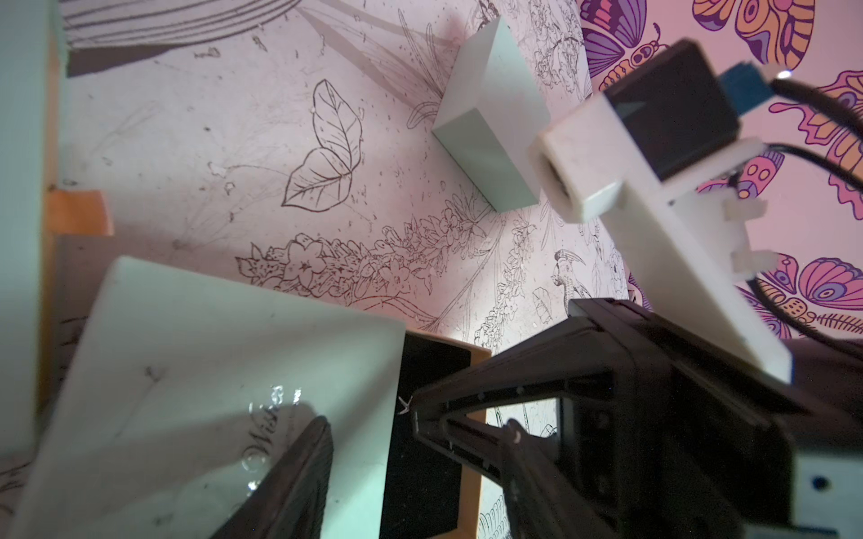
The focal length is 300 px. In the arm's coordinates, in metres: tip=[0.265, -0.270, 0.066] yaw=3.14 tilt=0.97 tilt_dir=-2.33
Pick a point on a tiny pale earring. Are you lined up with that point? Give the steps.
Tiny pale earring: pixel (405, 405)
Going straight down, the gripper lands at: (373, 419)
Error right in the image ≈ 0.028 m
Error up in the image ≈ -0.003 m
Image right, in the arm's axes = (cos(yaw), sin(yaw)) = (cos(3.14), sin(3.14)) = (-1.000, 0.002)
Image up, in the arm's axes = (-sin(yaw), cos(yaw)) = (-0.002, -1.000)
Move = error right · image right + error up · image up = 0.028 · (-1.000, 0.002) + (-0.003) · (-0.002, -1.000) = (-0.028, 0.003) m
Target = tip + move = (0.265, -0.270) + (-0.028, 0.003) = (0.237, -0.267) m
Length of the move = √((-0.028)² + 0.003²) = 0.028 m
Lined up (within 0.02 m)? 0.028 ≥ 0.02, so no
